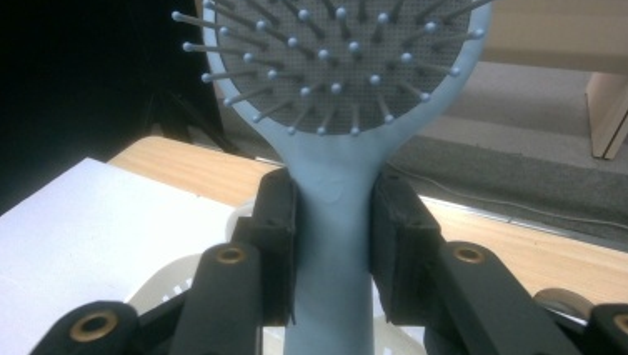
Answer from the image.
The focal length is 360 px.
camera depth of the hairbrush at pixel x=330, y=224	0.092 meters
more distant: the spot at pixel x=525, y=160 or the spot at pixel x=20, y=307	The spot at pixel x=525, y=160
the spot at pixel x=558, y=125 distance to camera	1.586 meters
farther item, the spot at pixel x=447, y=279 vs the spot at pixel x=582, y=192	The spot at pixel x=582, y=192
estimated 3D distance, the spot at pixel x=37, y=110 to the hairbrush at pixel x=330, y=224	1.117 meters
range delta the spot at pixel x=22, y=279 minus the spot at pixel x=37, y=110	-0.588 meters
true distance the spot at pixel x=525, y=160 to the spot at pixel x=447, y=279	1.558 meters
